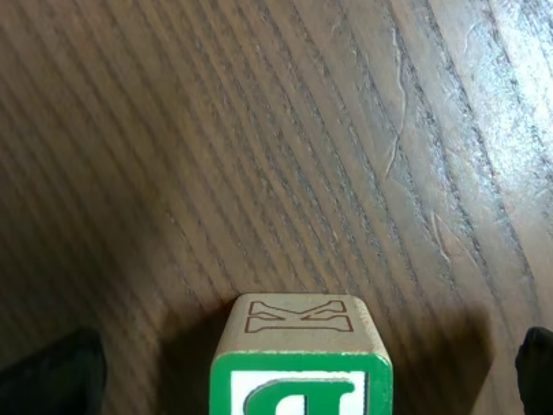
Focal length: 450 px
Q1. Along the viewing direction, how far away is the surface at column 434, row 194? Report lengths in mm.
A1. 98

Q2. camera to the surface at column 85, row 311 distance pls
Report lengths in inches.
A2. 4.1

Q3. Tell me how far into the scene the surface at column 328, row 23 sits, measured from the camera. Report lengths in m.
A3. 0.095

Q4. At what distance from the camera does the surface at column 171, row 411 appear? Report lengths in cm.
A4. 10.7

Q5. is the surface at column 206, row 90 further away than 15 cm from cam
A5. no

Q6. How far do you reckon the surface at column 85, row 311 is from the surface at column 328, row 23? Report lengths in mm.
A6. 84

